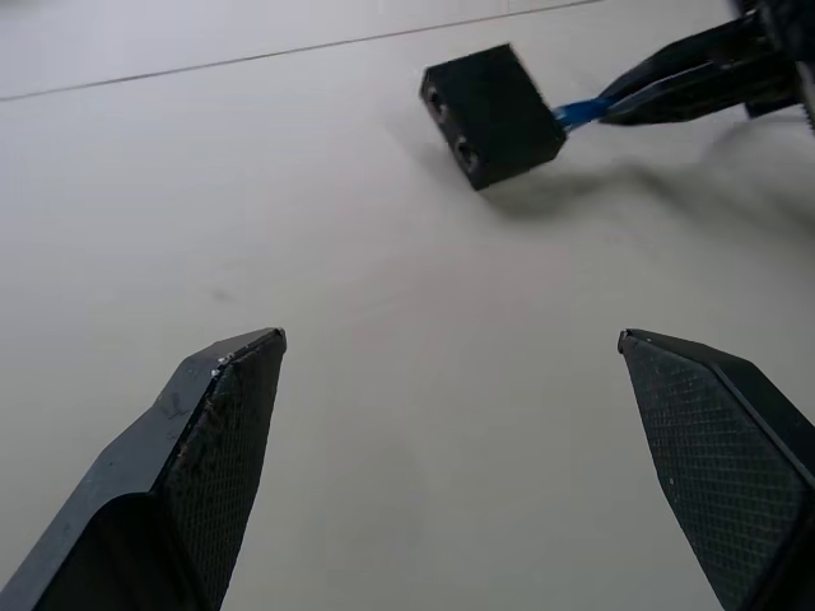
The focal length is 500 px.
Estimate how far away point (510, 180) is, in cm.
24.7
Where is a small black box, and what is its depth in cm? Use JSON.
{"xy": [490, 113], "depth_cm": 22.3}
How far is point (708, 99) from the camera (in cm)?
22.3
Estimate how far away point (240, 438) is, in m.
0.075
